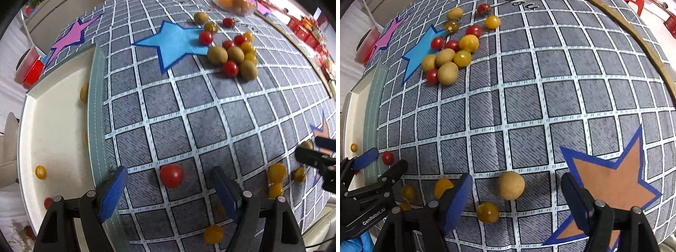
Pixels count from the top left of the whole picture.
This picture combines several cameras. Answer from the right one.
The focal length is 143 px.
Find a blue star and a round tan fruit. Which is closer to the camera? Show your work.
Blue star: at (420, 49), depth: about 16.6 cm
Round tan fruit: at (511, 185), depth: about 11.3 cm
Comparison: 11.3 < 16.6
Closer: round tan fruit
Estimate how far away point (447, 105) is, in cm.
14.7
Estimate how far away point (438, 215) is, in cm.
6.3
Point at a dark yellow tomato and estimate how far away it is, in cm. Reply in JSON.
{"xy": [488, 212], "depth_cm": 11.5}
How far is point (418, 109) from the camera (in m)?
0.150
